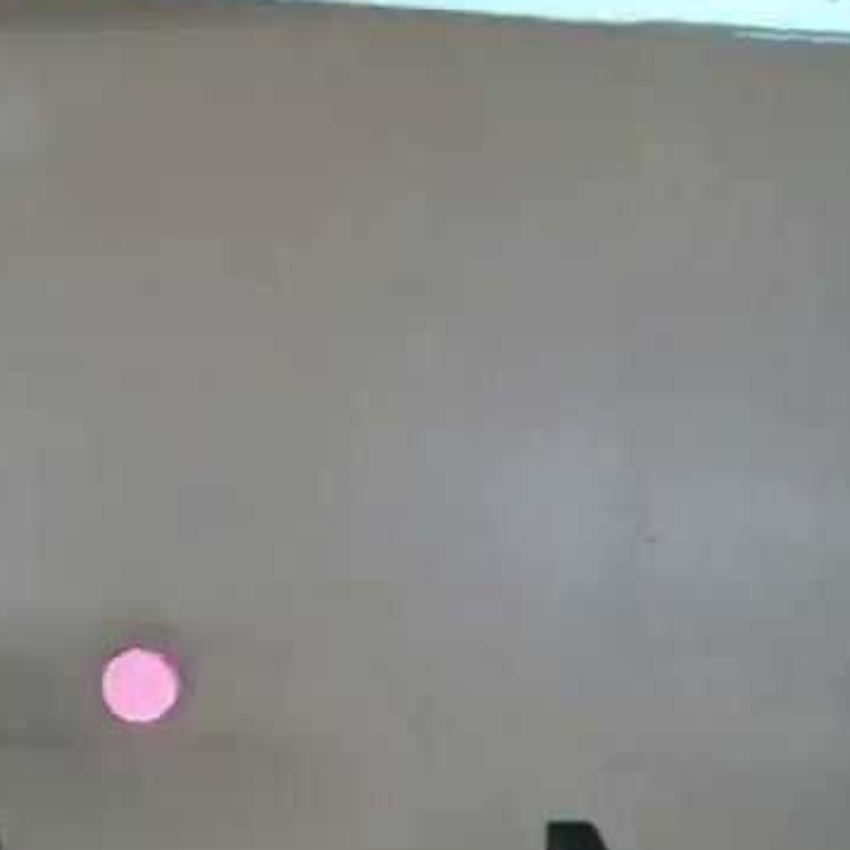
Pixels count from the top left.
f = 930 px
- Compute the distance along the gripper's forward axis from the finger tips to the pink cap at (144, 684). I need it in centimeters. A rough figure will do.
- about 34 centimetres
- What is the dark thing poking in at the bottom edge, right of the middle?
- It is most likely the tip of one of the gripper's own fingers.
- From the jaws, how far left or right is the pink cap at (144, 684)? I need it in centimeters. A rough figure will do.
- 10 centimetres to the left
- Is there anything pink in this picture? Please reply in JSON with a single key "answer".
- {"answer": "yes"}
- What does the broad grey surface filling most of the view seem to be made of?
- It looks like a smooth, hard, slightly shiny material, perhaps a laminated tabletop, though the blurry image makes it hard to be certain.
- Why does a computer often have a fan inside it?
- The fan moves air through the computer to carry heat away from parts such as the processor.
